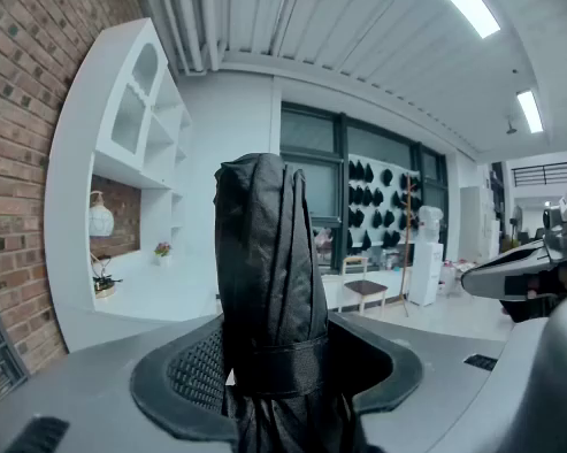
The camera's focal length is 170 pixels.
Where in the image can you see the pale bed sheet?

Not found.

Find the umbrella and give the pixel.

column 268, row 279

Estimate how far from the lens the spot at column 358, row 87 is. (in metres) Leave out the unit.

1.77

